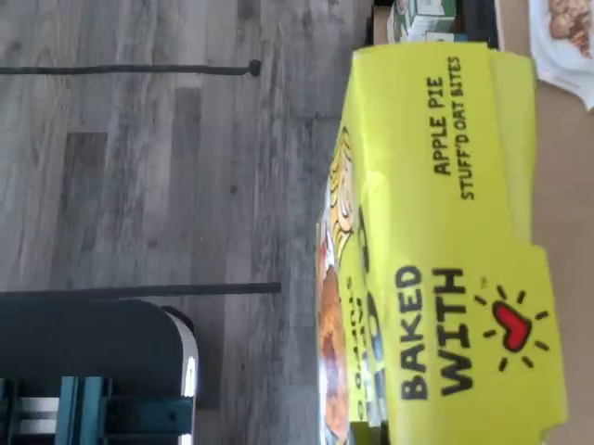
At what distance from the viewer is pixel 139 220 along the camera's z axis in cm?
107.3

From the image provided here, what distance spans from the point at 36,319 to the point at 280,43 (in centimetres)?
76.4

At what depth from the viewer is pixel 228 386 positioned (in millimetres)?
980

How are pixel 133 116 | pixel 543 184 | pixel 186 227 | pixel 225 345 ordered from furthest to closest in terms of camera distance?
pixel 133 116, pixel 186 227, pixel 225 345, pixel 543 184

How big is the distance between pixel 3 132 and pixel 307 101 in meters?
0.615

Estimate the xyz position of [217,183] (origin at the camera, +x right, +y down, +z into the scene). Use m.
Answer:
(-0.171, -0.097, 1.093)

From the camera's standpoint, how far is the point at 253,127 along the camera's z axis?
3.699 ft

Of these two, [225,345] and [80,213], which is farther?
[80,213]

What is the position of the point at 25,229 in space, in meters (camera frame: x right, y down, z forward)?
(-0.530, -0.006, 1.070)

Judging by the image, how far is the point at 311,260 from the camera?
104.5 centimetres

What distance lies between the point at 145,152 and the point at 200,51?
25.2cm

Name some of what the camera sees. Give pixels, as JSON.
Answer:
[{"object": "green box", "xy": [430, 13]}]

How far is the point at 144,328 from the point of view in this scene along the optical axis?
679 millimetres

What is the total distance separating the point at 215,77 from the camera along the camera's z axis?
3.816 ft

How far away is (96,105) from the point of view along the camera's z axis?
114.8 cm

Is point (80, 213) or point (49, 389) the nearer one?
point (49, 389)

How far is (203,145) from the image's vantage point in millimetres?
1118

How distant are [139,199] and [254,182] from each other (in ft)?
0.736
